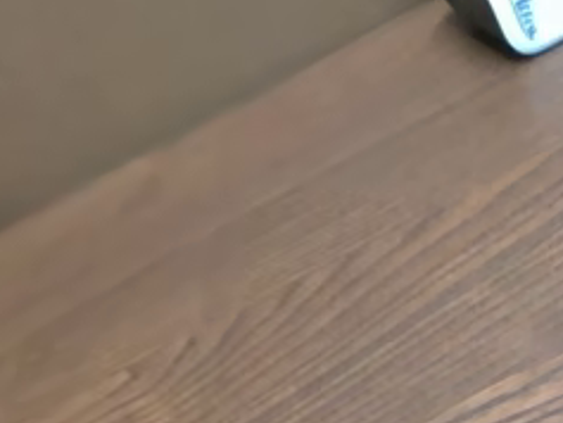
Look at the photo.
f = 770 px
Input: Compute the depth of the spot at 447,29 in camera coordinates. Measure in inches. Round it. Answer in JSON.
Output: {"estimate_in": 22}
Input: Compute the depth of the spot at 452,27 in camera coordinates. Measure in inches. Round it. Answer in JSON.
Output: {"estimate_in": 22}
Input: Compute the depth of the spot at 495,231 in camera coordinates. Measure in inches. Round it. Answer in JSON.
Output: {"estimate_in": 15}
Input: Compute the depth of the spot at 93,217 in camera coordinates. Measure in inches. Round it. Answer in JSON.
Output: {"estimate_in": 23}
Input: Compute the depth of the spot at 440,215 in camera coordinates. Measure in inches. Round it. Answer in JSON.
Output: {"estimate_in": 16}
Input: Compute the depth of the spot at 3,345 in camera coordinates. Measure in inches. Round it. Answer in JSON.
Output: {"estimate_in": 19}
